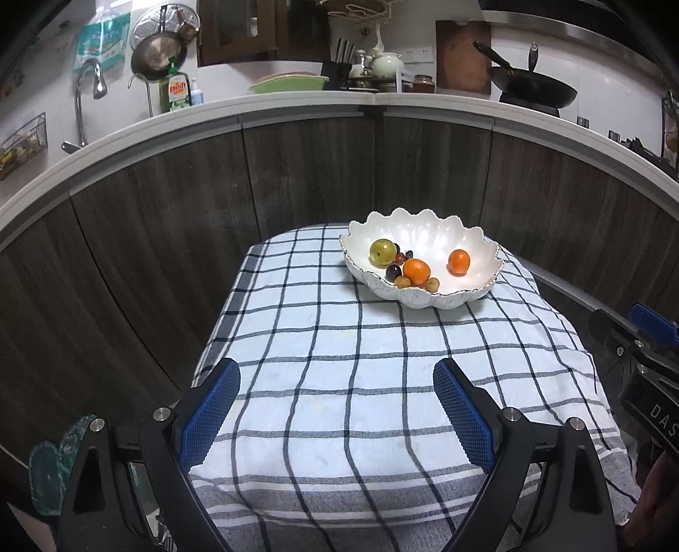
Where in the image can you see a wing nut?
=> This photo doesn't show any wing nut.
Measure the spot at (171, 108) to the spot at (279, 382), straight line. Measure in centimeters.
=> Roughly 93.9 centimetres.
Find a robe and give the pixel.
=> I can't see the robe here.
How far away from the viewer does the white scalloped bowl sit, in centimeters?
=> Approximately 44.5 centimetres.
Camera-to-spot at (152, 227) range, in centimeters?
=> The depth is 43.1 centimetres.
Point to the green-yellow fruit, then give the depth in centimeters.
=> (382, 252), 44.9 centimetres
